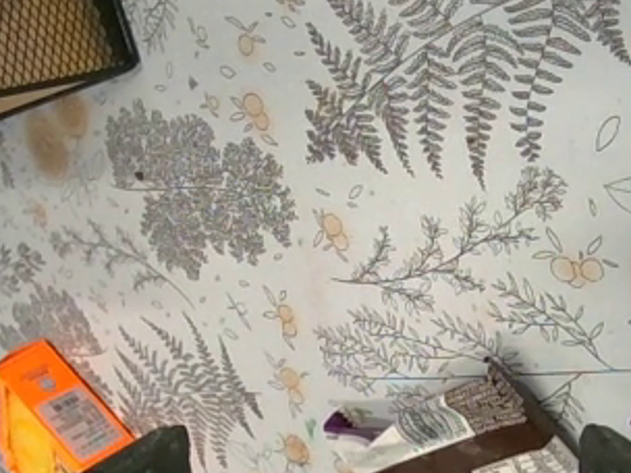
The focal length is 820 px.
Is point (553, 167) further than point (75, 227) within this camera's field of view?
No

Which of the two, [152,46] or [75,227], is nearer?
[152,46]

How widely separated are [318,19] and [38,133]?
0.229m

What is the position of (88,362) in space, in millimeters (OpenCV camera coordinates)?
(-148, 83, 541)

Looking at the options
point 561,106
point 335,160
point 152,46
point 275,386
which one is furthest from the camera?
point 275,386

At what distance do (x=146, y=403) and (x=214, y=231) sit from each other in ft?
0.531

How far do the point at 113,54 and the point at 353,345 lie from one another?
17.0 cm

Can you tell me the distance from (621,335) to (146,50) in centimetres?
24.5

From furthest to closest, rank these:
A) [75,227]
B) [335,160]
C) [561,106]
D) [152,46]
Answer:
[75,227] → [152,46] → [335,160] → [561,106]

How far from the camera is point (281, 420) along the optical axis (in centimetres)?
41.4

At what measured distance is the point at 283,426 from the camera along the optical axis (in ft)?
1.362

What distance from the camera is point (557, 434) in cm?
29.3

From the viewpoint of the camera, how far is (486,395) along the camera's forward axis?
0.933 ft

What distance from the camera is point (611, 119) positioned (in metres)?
0.245

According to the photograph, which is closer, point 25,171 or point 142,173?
point 142,173

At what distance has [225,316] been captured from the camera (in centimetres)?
41.8

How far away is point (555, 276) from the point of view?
0.275 meters

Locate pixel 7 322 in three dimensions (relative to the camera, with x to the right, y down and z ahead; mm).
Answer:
(-222, 64, 608)

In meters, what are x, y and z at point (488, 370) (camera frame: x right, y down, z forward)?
(0.062, 0.048, 0.284)

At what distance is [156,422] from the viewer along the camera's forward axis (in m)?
0.506

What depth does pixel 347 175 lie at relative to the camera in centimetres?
32.7

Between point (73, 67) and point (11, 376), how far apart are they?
24.0 cm

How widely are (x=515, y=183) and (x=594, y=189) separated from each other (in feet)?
0.094
